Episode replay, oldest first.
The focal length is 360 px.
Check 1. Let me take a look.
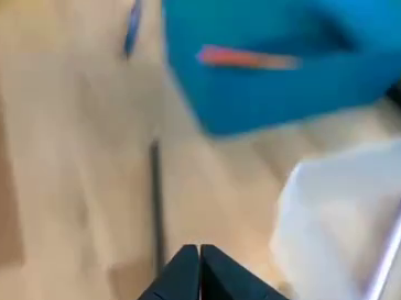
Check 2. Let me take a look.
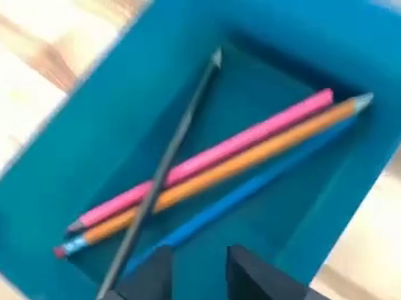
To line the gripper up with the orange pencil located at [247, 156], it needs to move 29 mm to the right.
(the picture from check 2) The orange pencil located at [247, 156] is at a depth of 179 mm.
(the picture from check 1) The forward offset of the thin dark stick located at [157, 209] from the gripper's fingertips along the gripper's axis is 126 mm.
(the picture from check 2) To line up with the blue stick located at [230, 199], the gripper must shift right.
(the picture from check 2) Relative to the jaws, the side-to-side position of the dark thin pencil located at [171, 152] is 9 mm to the left.
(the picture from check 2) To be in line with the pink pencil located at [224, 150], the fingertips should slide 18 mm to the right.
